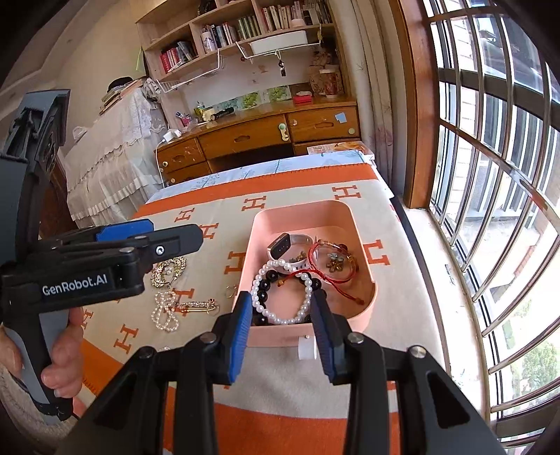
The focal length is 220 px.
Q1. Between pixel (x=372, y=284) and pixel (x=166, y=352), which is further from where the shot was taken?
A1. pixel (x=372, y=284)

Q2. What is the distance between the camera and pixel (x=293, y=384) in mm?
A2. approximately 167 mm

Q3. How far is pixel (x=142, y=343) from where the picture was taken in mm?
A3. approximately 229 mm

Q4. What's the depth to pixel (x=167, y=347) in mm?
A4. approximately 220 mm

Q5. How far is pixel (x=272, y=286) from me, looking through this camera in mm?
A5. approximately 253 mm

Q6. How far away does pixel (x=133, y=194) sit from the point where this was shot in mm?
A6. approximately 1203 mm

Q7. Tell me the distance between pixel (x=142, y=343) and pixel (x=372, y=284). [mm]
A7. approximately 298 mm

